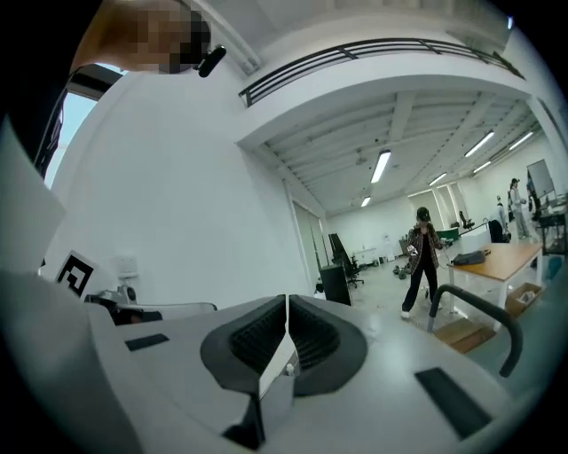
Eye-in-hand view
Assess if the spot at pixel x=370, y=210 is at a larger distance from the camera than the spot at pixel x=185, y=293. Yes
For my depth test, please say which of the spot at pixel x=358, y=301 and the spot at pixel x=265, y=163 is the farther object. The spot at pixel x=358, y=301
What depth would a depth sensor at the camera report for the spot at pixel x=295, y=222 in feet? Around 6.9 ft
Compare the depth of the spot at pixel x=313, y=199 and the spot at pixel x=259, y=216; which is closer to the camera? The spot at pixel x=259, y=216
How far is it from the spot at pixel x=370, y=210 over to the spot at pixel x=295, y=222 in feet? Around 14.2 ft
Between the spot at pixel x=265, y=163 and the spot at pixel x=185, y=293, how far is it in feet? Around 5.6 ft
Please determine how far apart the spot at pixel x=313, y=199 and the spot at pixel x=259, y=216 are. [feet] Around 9.7 ft
